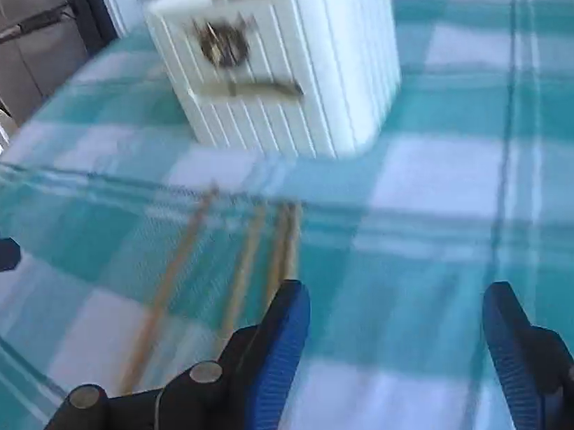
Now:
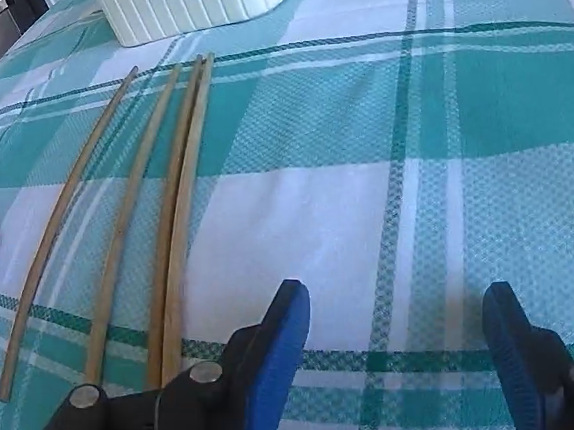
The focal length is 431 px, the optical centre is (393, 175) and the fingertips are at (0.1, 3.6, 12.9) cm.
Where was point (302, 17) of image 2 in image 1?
[392, 173]
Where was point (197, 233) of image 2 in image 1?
[294, 414]
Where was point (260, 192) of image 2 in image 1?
[352, 389]
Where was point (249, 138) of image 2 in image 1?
[341, 326]
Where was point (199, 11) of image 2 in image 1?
[286, 138]
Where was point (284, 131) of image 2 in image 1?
[375, 327]
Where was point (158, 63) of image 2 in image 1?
[240, 186]
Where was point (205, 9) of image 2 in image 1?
[292, 138]
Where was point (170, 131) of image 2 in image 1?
[259, 292]
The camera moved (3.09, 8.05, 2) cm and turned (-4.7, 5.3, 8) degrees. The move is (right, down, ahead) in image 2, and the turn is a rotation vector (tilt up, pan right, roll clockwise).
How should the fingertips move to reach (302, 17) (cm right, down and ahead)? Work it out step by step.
Same point in image 1: (392, 173)
Lens distortion: too large to triangulate
Depth ≈ 26.4 cm
Right of the camera ≈ -6.0 cm
Down from the camera ≈ -10.3 cm
Offset = (right, down, depth) - fingertips = (-6.0, -10.3, 26.4) - (0.1, 3.6, 12.9) = (-6.1, -13.9, 13.5) cm
If I closed now, would that point be between the fingertips? no
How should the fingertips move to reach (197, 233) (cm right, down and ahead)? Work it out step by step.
Same point in image 1: (294, 414)
Lens distortion: too large to triangulate
Depth ≈ 16.0 cm
Right of the camera ≈ -7.9 cm
Down from the camera ≈ 2.3 cm
Offset = (right, down, depth) - fingertips = (-7.9, 2.3, 16.0) - (0.1, 3.6, 12.9) = (-8.0, -1.3, 3.1) cm
If I closed now, would that point be between the fingertips? no
